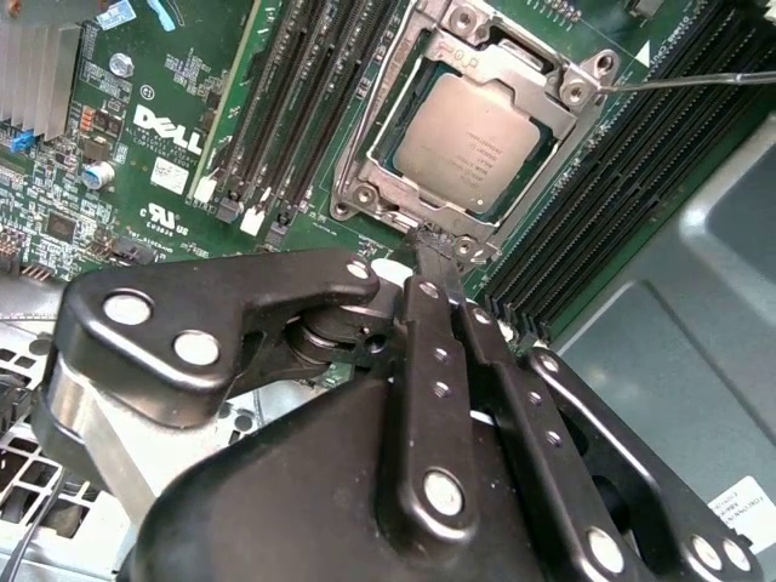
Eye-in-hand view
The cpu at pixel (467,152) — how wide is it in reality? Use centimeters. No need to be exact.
4 cm
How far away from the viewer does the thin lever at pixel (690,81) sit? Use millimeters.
130 mm
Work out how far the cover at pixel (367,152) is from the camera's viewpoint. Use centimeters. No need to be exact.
18 cm
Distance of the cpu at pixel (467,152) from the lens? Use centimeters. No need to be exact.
17 cm
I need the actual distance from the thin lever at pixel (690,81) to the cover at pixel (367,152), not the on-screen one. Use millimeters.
102 mm
